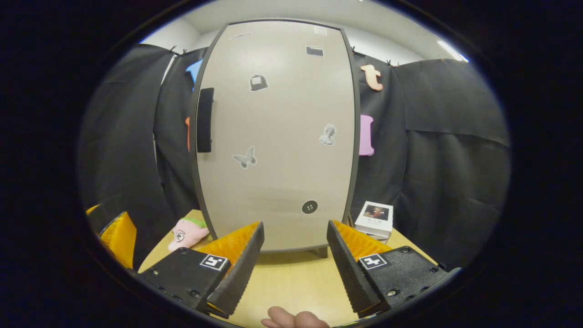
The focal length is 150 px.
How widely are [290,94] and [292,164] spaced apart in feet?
0.506

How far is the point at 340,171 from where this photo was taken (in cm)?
30.8

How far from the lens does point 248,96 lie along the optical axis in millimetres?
229

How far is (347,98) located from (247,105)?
20.4 cm

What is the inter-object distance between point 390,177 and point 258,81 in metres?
1.177

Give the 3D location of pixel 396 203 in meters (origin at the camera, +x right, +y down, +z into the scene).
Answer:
(0.975, 0.262, 1.057)

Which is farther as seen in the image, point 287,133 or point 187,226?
point 187,226

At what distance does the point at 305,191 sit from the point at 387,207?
624 millimetres

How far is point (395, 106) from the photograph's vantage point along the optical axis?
846 mm

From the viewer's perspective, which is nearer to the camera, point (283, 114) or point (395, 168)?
point (283, 114)

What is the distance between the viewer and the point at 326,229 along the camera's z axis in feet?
1.171

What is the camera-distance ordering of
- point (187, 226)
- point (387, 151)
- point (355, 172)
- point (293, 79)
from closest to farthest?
point (293, 79) < point (355, 172) < point (187, 226) < point (387, 151)

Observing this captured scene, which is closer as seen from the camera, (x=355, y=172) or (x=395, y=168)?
(x=355, y=172)

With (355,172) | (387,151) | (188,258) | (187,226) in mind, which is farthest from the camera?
(387,151)

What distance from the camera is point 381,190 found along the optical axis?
1.010 metres

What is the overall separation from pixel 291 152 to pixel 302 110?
0.094m

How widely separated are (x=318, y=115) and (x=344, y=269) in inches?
11.00

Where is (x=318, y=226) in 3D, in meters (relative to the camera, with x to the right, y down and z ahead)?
(0.077, 0.137, 0.349)

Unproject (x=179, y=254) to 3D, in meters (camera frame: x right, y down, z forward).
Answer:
(-0.068, 0.055, 0.062)

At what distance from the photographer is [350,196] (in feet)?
1.096

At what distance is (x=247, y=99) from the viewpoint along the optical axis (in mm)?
230

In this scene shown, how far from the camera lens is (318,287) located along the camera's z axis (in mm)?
328

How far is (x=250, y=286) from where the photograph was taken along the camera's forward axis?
0.333 m
